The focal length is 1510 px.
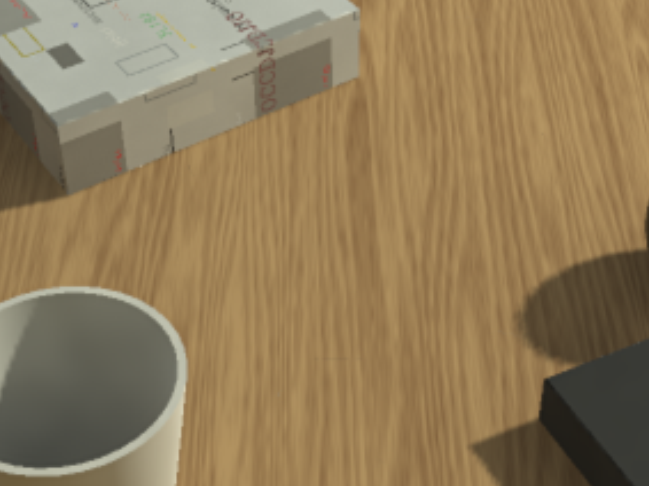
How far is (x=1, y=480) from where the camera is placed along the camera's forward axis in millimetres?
465

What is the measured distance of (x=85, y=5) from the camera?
734 millimetres

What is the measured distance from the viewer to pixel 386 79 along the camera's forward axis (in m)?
0.756

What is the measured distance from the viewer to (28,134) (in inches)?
27.93

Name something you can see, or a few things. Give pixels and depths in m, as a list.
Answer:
- cup [63,411]: 0.546 m

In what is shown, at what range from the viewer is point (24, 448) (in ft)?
1.783

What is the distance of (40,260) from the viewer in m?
0.660

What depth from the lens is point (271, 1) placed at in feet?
2.411

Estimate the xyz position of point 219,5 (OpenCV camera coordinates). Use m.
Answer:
(-0.051, -0.115, 0.733)

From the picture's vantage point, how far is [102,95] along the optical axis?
680mm
